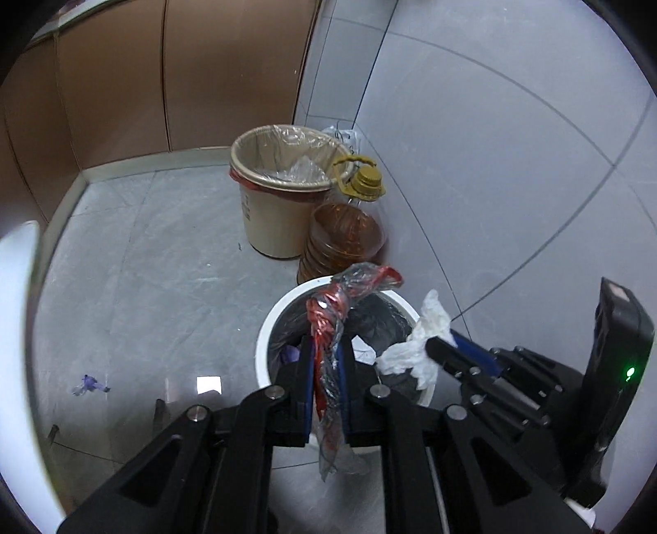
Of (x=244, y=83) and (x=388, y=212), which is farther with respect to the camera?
(x=244, y=83)

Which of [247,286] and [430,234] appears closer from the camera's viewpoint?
[430,234]

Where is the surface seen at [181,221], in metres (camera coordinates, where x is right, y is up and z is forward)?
(-0.448, 0.172, 0.684)

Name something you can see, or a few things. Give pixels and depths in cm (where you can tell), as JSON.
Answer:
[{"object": "beige bucket", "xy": [267, 222], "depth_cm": 55.0}, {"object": "grey tiled floor", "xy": [156, 267], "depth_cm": 58.5}, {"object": "small purple scrap", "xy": [88, 384]}]

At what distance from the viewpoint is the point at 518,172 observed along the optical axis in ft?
0.715

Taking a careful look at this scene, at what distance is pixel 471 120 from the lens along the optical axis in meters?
0.269

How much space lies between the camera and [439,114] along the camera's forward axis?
0.326 metres

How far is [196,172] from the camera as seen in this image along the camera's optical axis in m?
0.813

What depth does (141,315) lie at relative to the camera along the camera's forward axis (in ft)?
1.665

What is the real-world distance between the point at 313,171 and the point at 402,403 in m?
0.557

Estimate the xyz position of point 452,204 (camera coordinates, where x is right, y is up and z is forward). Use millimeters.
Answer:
(196, 111, 343)

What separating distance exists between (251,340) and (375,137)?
569 millimetres

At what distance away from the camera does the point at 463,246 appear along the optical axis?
331mm

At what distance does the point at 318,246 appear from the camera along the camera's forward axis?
1.556ft

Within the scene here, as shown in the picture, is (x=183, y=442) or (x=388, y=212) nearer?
(x=183, y=442)

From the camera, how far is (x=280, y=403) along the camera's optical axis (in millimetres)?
73

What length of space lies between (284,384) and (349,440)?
1.27 inches

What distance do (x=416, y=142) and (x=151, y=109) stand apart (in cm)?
82.5
